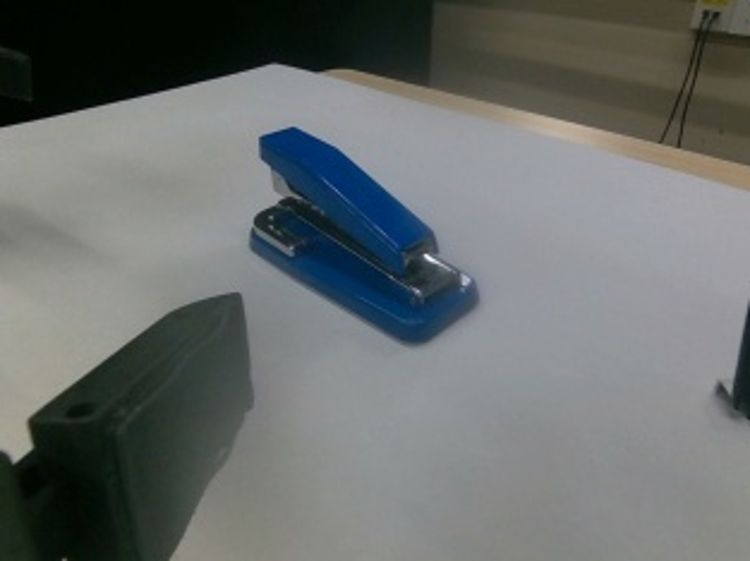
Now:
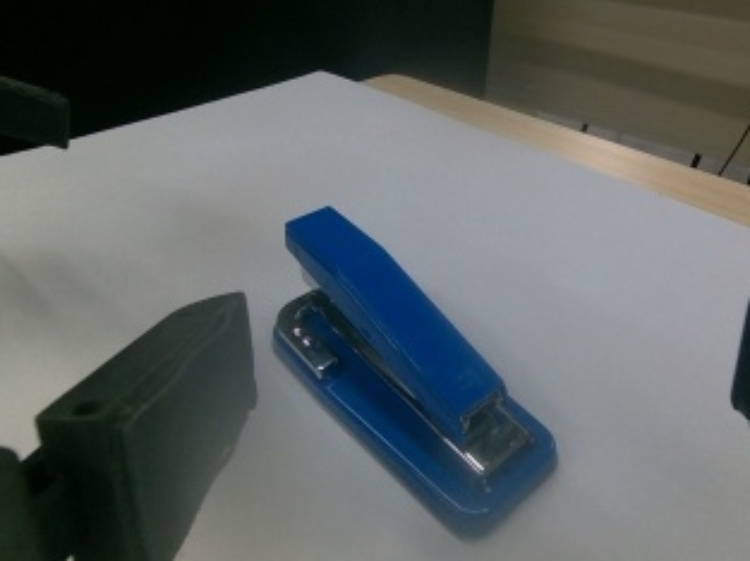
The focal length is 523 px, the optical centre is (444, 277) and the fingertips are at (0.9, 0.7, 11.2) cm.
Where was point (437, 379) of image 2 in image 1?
[383, 227]
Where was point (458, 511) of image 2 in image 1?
[400, 324]
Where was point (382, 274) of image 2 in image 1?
[339, 164]
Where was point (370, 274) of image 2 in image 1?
[329, 164]
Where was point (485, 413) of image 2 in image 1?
[422, 264]
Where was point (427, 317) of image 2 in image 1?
[375, 191]
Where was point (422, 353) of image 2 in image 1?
[372, 212]
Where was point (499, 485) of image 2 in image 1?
[433, 306]
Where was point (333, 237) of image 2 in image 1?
[299, 144]
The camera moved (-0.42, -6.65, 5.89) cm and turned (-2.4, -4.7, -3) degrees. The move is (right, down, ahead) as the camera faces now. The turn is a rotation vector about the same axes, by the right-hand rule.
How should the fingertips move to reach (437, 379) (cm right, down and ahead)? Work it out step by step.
Match in image 1: (383, 227)
Lens distortion: small
With the camera's turn undone = (383, 227) rotated by (2.4, 4.7, 3) degrees = (429, 203)
Shift in y = 203 - 379 = -176 px
Pixels from centre = 203 - 277 = -74 px
Depth = (focal length * move down - pixels from centre * move ahead) / shift = (523 * (-6.65) - (-74) * 5.89) / (-176) = (-3477.95 - (-435.86)) / (-176) = -3042.09 / (-176) = 17.3 cm
Right of the camera = (x - centre x) * depth / focal length = (437 - 444) * 17.3 / 523 = -0.2 cm
Down from the camera = (y - centre y) * depth / focal length = (379 - 277) * 17.3 / 523 = 3.4 cm
Offset = (right, down, depth) - fingertips = (-0.2, 3.4, 17.3) - (0.9, 0.7, 11.2) = (-1.1, 2.7, 6.1) cm
If I closed now, would that point be between the fingertips? no
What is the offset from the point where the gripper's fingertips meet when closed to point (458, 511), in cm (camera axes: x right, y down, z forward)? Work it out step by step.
Match in image 1: (400, 324)
Lens distortion: small
With the camera's turn undone = (400, 324) rotated by (2.4, 4.7, 3) degrees = (441, 301)
Shift in y = 301 - 511 = -210 px
Pixels from centre = 301 - 277 = 24 px
Depth = (focal length * move down - pixels from centre * move ahead) / shift = (523 * (-6.65) - 24 * 5.89) / (-210) = (-3477.95 - 141.36) / (-210) = -3619.31 / (-210) = 17.2 cm
Right of the camera = (x - centre x) * depth / focal length = (458 - 444) * 17.2 / 523 = 0.5 cm
Down from the camera = (y - centre y) * depth / focal length = (511 - 277) * 17.2 / 523 = 7.7 cm
Offset = (right, down, depth) - fingertips = (0.5, 7.7, 17.2) - (0.9, 0.7, 11.2) = (-0.4, 7.0, 6.0) cm
If I closed now, would that point be between the fingertips? no
